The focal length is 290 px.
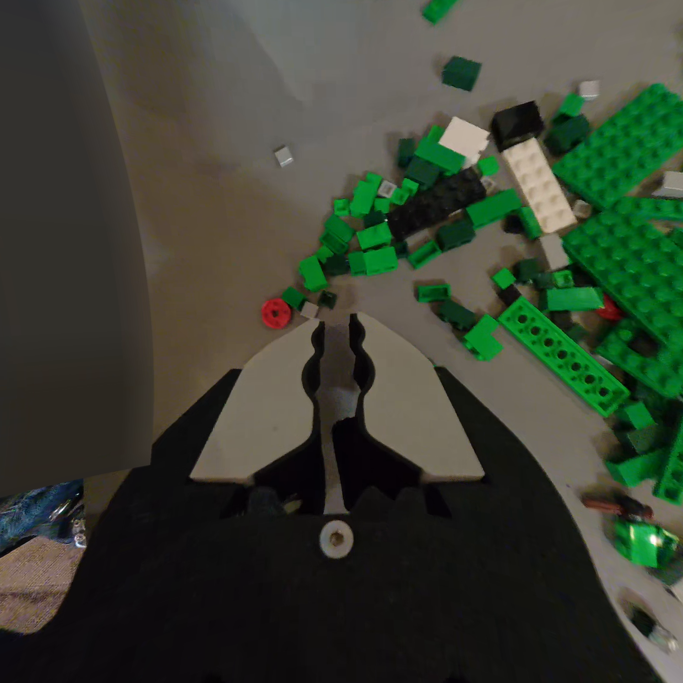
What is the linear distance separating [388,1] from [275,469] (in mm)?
244

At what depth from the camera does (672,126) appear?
0.14 m

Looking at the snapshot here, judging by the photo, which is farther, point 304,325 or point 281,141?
point 281,141

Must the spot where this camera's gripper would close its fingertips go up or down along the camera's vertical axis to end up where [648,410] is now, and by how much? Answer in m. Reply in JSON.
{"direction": "down", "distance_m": 0.041}

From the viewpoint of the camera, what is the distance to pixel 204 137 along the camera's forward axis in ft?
0.55

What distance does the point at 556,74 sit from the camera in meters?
0.15

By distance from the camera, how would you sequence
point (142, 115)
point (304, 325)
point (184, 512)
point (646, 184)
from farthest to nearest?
point (142, 115)
point (646, 184)
point (304, 325)
point (184, 512)

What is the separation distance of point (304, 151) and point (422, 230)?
82mm

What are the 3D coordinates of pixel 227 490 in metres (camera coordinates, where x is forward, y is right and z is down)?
(0.061, -0.024, 0.032)

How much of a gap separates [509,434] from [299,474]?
0.178 ft

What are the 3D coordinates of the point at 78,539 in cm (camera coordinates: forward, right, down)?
(29.9, -27.5, 20.7)

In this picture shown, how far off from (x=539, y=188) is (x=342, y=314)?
116mm

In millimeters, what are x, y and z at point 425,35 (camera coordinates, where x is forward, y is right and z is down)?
(158, 46, -169)

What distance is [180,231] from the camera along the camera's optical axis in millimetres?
167

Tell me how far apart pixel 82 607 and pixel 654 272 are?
208 millimetres

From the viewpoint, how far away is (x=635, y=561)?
123 mm

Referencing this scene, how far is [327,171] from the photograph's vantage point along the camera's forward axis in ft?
0.52

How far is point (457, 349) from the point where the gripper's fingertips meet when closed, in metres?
0.06

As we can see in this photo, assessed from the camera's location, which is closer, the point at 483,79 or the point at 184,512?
the point at 184,512

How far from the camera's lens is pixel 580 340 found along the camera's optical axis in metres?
0.14

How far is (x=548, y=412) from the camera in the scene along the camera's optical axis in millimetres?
139

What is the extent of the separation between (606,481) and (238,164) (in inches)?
9.89

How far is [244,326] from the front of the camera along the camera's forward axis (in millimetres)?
159

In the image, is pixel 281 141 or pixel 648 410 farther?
pixel 281 141

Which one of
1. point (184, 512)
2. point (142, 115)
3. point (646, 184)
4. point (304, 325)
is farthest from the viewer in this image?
point (142, 115)

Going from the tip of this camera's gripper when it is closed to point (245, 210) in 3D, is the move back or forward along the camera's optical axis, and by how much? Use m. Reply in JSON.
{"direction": "forward", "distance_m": 0.020}

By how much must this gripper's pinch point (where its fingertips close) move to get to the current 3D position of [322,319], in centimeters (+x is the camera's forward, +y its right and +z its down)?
(1.1, -0.9, -0.2)
